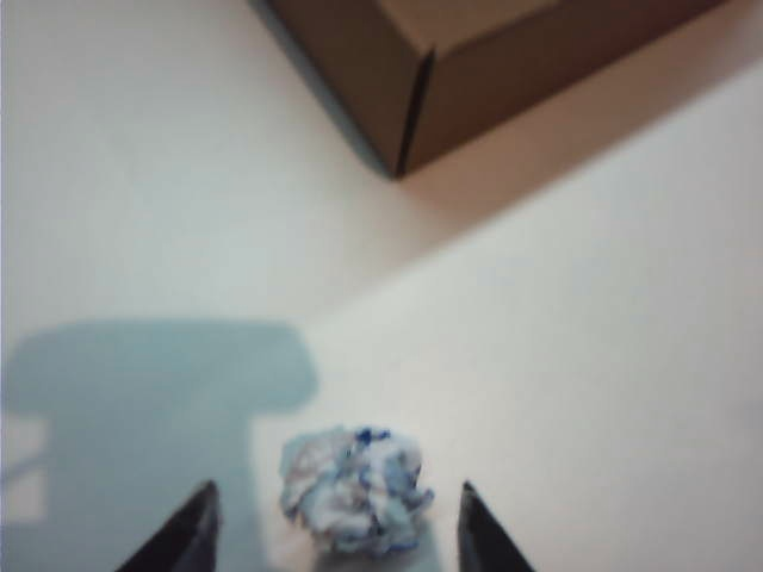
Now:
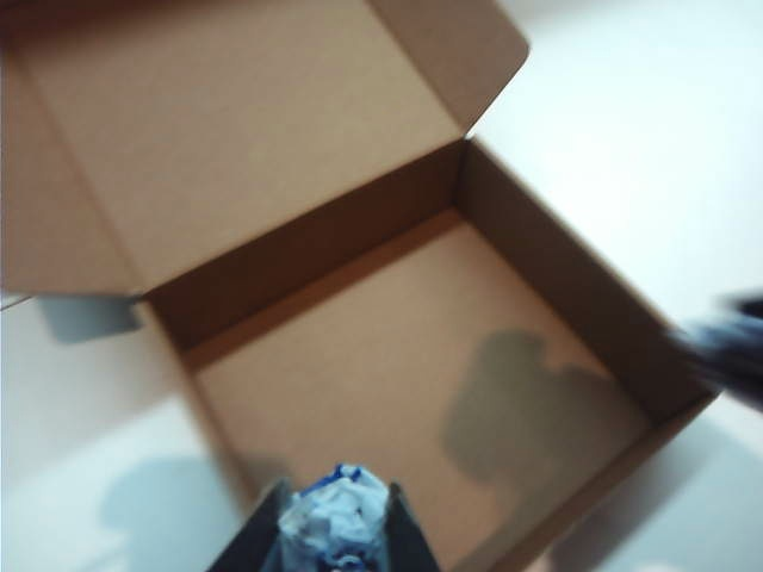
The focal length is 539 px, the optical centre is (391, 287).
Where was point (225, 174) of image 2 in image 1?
out of view
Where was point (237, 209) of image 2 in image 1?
out of view
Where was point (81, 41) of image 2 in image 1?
out of view
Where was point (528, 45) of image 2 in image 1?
out of view
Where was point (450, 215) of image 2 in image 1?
out of view
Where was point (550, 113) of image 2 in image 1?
out of view
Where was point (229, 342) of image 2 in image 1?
out of view
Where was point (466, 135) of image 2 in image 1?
out of view
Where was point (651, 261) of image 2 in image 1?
out of view
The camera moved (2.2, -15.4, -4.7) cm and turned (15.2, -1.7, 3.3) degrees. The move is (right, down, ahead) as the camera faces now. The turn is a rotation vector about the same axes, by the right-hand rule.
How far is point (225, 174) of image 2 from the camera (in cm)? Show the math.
Match in image 1: out of view, so can't triangulate
Estimated depth ~ 28.1 cm
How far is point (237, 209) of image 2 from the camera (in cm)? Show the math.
Match in image 1: out of view, so can't triangulate
Estimated depth ~ 27.6 cm
